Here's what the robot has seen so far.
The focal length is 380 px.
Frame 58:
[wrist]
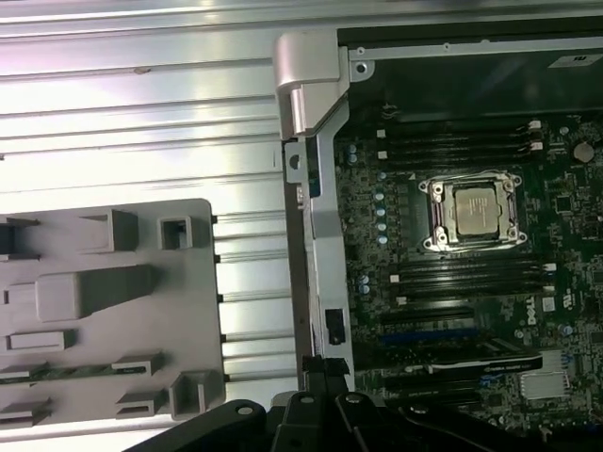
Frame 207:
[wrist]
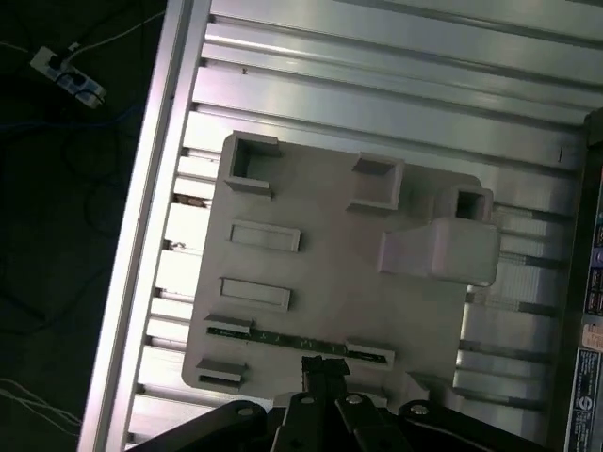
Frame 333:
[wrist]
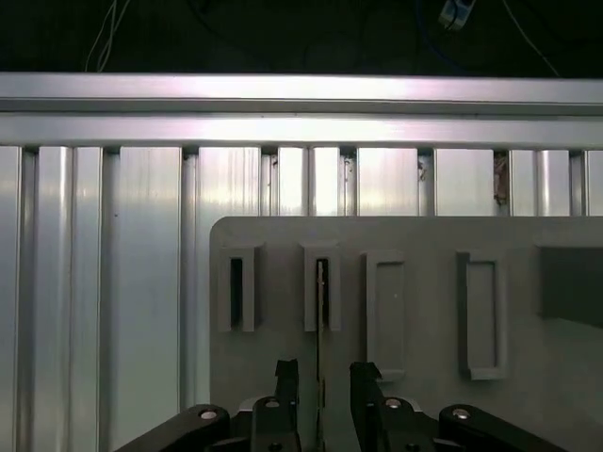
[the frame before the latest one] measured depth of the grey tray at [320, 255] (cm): 30
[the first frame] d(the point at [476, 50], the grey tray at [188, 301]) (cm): 31
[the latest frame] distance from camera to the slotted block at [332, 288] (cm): 16
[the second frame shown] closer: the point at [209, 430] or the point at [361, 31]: point at [209, 430]
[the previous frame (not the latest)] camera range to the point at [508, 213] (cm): 32
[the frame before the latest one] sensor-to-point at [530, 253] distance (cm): 31
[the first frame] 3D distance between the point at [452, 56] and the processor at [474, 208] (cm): 18
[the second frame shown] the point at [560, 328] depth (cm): 30
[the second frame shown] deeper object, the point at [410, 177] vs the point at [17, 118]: point at [17, 118]
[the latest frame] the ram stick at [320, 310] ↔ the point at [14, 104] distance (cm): 18
